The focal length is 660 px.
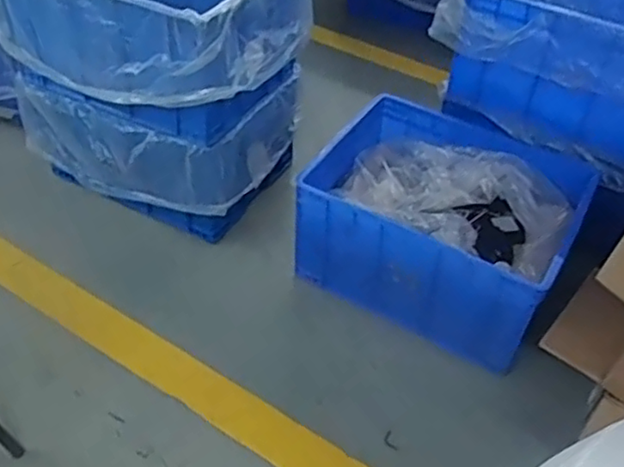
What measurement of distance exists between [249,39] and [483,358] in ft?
2.465

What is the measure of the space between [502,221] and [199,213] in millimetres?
626

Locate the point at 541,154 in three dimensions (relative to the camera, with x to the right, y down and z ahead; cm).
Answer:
(45.9, -15.9, 132.5)

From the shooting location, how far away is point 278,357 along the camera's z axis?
1409mm

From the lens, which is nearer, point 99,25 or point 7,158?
point 99,25

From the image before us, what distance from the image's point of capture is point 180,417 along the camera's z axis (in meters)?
1.207

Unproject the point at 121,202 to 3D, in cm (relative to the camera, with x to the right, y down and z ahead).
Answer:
(-43.3, -7.1, 150.3)

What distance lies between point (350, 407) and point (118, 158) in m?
0.708

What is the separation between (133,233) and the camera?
4.921ft

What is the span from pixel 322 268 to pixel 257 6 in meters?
0.523

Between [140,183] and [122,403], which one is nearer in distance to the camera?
[122,403]

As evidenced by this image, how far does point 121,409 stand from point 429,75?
1.222 m

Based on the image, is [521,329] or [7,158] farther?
[7,158]

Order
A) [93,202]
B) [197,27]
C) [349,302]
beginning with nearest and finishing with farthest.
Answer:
[197,27], [349,302], [93,202]

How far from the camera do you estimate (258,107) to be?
1.372m

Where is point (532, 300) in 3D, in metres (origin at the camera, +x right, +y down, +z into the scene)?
(0.376, 0.113, 1.126)

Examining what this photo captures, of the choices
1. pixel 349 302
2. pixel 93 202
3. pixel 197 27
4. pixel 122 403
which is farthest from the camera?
pixel 93 202

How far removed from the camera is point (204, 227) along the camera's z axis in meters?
1.439

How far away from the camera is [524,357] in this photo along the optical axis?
1.203 metres

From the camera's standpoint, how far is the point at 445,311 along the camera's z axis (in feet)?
4.126

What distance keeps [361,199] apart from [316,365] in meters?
0.367

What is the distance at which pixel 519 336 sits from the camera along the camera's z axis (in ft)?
3.788

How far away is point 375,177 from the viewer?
4.499ft
